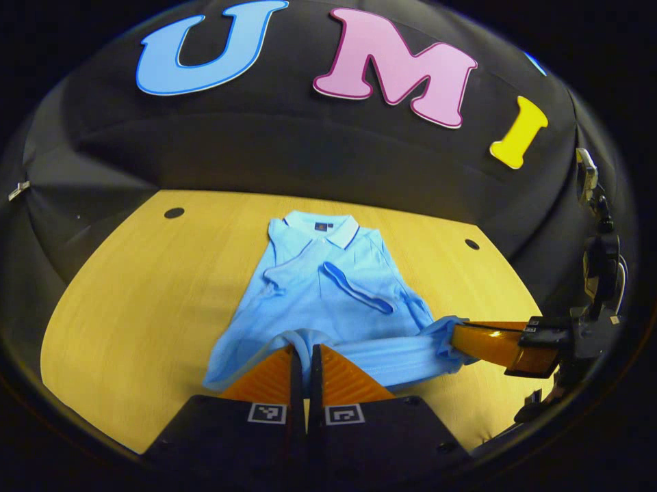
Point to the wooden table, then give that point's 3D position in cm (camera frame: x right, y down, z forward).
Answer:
(146, 301), at (-27.6, 9.5, 23.8)

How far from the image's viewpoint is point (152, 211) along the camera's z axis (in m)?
0.416

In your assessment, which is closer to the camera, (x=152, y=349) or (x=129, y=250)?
(x=152, y=349)

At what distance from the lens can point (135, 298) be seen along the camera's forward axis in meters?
0.233

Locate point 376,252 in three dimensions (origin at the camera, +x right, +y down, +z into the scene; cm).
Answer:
(9.6, 1.4, 43.1)

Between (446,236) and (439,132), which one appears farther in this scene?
(446,236)

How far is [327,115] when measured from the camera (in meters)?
0.367

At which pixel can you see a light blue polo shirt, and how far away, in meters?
(324, 294), 0.330 meters

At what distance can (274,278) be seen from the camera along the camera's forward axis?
32.4 cm

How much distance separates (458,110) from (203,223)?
64.7 cm

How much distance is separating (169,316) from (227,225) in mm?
251

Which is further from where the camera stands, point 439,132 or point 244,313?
point 439,132

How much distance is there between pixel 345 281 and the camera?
1.140 feet

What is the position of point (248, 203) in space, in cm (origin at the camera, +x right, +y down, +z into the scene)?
(-19.5, -11.9, 50.5)

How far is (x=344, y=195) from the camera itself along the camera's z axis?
1.871 ft

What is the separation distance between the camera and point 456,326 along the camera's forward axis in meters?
0.167

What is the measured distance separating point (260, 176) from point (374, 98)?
34.0cm

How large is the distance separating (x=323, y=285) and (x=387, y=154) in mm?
364

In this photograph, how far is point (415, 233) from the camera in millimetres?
533
